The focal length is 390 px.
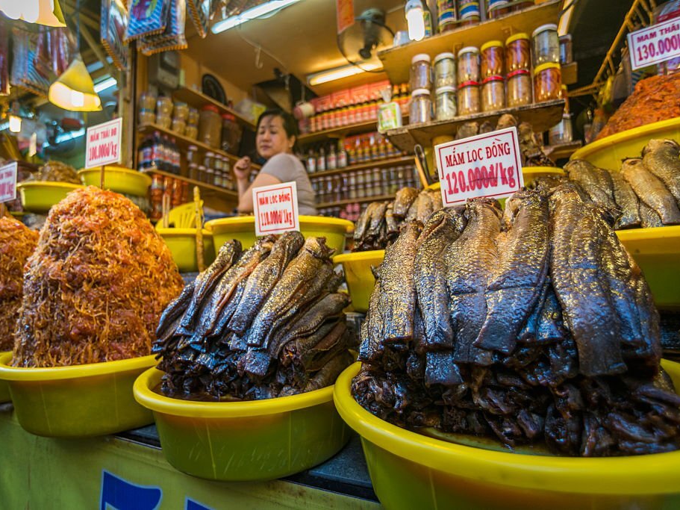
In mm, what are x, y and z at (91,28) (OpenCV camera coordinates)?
(-3401, -3093, 5264)

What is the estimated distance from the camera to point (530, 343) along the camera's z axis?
0.59 m

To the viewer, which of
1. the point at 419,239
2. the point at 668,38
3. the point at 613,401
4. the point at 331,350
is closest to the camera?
the point at 613,401

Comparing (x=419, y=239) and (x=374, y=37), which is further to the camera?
(x=374, y=37)

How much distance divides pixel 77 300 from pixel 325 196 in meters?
5.01

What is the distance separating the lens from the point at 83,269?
1.21 m

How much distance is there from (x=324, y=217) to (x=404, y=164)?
4206 mm

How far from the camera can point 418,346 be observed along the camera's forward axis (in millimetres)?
660

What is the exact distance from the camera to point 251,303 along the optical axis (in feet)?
3.23

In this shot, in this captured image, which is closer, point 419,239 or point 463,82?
point 419,239

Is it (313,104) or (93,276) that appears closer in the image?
(93,276)

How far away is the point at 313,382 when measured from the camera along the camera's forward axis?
94 cm

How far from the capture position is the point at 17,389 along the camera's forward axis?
1.12m

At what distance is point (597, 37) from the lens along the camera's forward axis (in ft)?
11.5

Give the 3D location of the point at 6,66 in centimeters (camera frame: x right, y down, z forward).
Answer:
(-325, -184, 373)

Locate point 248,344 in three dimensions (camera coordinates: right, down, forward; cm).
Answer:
(-21, 21, 91)

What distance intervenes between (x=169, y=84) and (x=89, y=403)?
4.95m

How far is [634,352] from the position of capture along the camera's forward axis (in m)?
0.56

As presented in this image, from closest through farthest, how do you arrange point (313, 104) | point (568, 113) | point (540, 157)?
1. point (540, 157)
2. point (568, 113)
3. point (313, 104)

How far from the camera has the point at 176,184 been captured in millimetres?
4985

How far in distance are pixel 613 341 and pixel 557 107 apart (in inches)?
103

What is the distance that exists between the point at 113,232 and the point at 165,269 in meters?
0.23

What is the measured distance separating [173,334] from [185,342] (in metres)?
0.05
